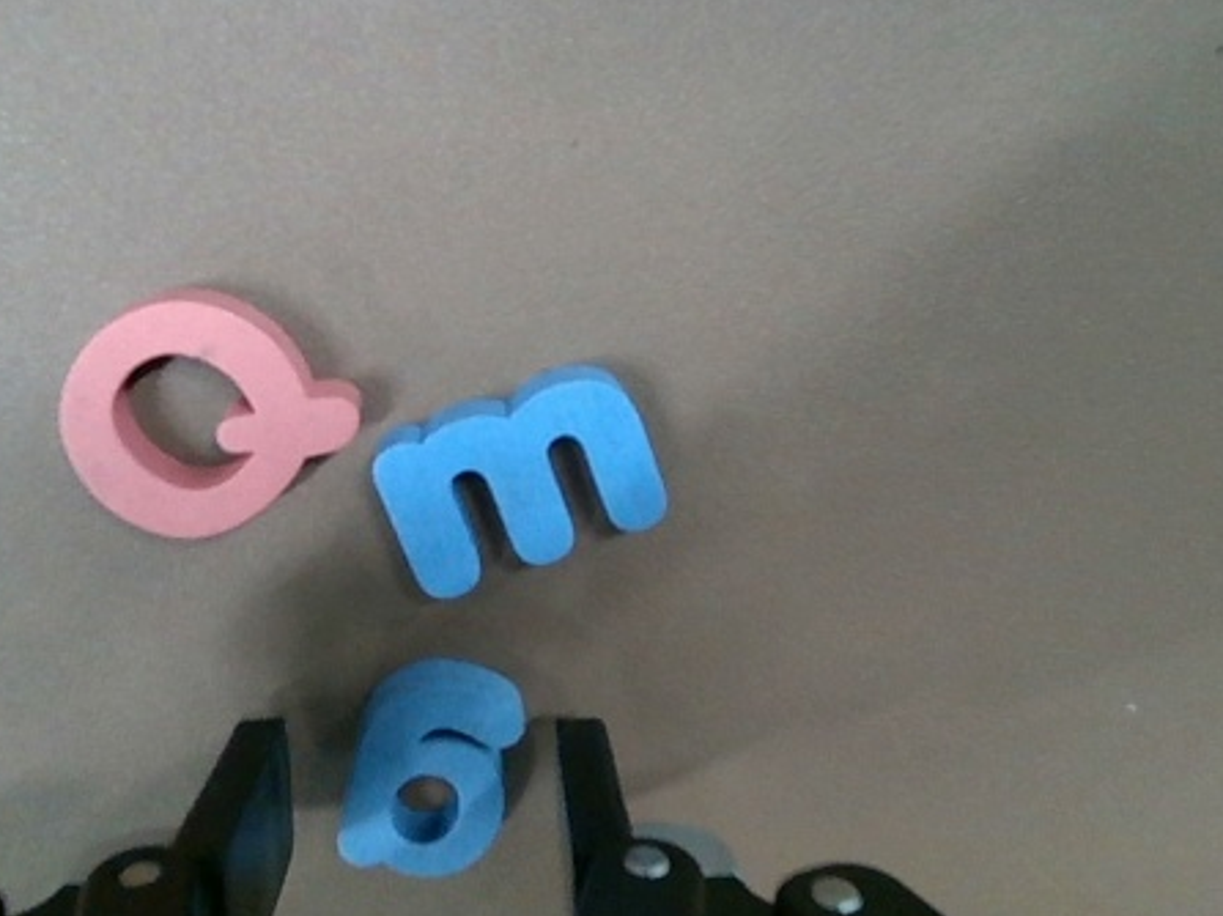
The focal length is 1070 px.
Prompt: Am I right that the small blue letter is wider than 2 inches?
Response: no

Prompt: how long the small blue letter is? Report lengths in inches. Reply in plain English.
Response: 1.3 inches end to end.

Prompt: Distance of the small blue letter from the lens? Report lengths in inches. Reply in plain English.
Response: I'd estimate 6.1 inches.

